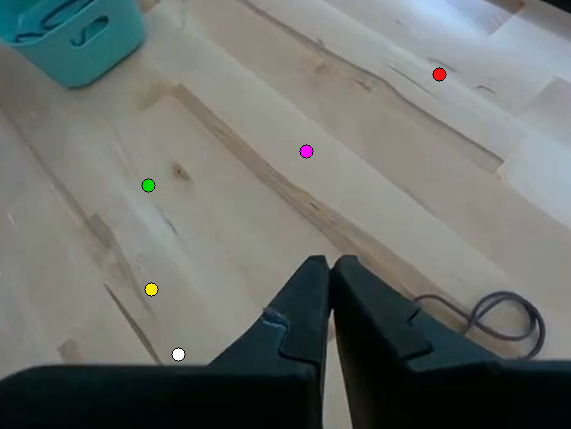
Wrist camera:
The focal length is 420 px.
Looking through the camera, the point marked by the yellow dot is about 0.265 m away.
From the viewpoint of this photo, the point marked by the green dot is 0.300 m away.
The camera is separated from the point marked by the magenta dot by 0.285 m.
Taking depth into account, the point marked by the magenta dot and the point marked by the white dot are 0.149 m apart.
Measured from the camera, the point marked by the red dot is 0.291 m away.
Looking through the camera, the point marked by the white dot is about 0.245 m away.
